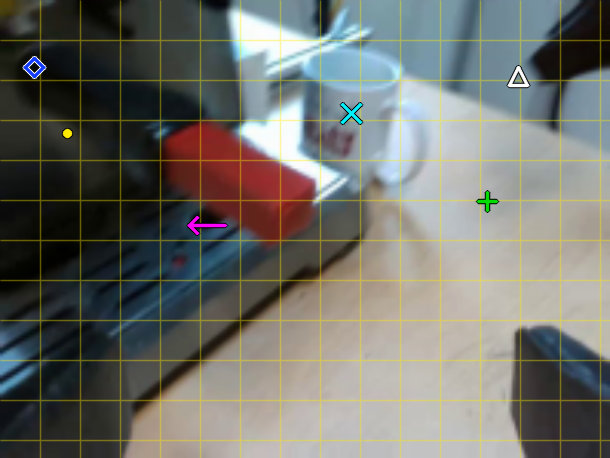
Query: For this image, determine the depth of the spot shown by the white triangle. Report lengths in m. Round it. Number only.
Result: 1.28
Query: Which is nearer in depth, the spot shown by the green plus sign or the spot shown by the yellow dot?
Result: spot shown by the yellow dot
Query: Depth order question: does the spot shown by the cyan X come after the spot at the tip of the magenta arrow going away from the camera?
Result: yes
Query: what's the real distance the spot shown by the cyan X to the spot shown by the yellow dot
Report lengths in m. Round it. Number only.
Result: 0.21
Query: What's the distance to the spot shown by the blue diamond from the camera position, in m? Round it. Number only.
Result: 0.20
